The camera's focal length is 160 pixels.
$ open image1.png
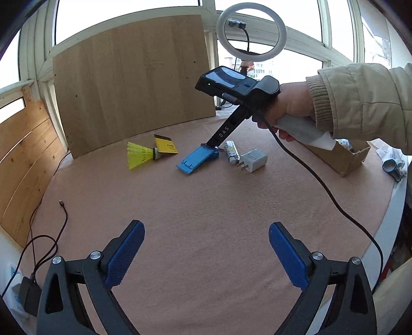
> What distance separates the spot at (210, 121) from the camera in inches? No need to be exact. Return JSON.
{"estimate_in": 19}
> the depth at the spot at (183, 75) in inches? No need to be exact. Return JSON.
{"estimate_in": 17}
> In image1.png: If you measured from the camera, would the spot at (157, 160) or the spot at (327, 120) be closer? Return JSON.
{"estimate": "spot at (327, 120)"}
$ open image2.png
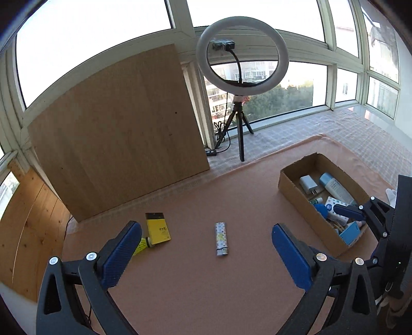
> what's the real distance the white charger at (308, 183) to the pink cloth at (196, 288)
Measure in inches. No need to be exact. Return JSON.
{"estimate_in": 14}
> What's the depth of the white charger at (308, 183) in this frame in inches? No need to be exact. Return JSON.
{"estimate_in": 14}
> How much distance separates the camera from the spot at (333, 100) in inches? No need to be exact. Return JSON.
{"estimate_in": 28}
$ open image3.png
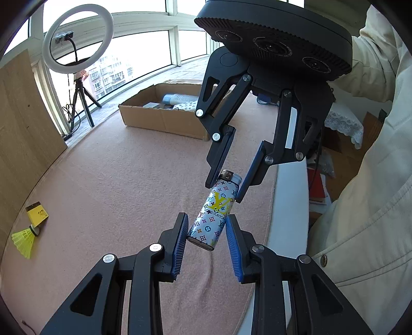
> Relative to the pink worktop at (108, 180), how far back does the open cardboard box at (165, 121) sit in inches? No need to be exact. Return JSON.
{"estimate_in": 2}
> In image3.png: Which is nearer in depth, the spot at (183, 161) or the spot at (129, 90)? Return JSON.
{"estimate": "spot at (183, 161)"}
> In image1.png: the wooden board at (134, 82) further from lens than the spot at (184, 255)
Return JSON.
{"estimate": true}
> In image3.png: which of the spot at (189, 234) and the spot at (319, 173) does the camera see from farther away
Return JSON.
{"estimate": "spot at (319, 173)"}
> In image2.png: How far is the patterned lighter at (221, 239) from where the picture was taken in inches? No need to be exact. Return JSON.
{"estimate_in": 13}
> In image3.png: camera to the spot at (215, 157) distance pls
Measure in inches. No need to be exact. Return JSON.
{"estimate_in": 6}
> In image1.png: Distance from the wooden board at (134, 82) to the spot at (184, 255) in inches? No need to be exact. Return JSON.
{"estimate_in": 19}
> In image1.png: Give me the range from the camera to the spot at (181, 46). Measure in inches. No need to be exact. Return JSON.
{"estimate_in": 15}
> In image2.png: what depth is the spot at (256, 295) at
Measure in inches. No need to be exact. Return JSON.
{"estimate_in": 9}
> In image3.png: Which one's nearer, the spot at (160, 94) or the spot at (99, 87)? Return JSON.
{"estimate": "spot at (160, 94)"}
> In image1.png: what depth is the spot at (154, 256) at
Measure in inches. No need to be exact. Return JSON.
{"estimate_in": 7}
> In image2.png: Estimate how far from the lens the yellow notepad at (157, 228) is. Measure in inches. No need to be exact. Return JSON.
{"estimate_in": 14}
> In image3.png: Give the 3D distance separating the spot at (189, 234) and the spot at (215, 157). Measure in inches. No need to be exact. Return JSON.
{"estimate_in": 3}
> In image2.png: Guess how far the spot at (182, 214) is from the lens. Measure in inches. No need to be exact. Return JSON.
{"estimate_in": 16}
